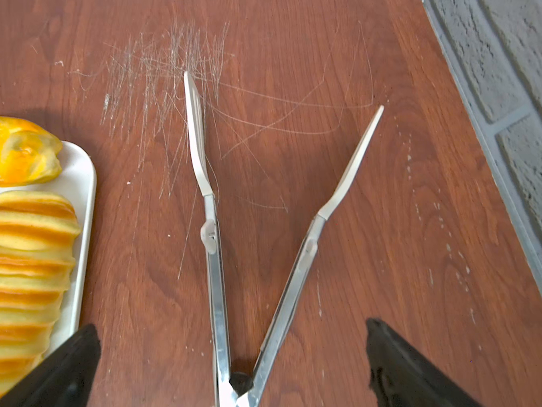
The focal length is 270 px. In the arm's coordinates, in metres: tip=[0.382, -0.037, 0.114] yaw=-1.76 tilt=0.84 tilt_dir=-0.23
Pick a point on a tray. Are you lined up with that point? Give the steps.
Tray: at (77, 164)
Where the gripper would land if it went straight down: (229, 320)
Offset right in the image ~ -0.122 m
Offset up in the image ~ 0.103 m
Image right, in the arm's axes = (cos(yaw), sin(yaw)) = (cos(-1.76), sin(-1.76)) = (-0.188, -0.982)
Image up, in the arm's axes = (-sin(yaw), cos(yaw)) = (0.982, -0.188)
Move = offset right * image right + offset up * image up = -0.122 * (-0.188, -0.982) + 0.103 * (0.982, -0.188) = (0.124, 0.100) m
Goal = tip + move = (0.382, -0.037) + (0.124, 0.100) = (0.506, 0.063) m
Distance to move = sqrt(0.124**2 + 0.100**2) = 0.159 m
Lined up (within 0.02 m)? 0.159 >= 0.02, so no
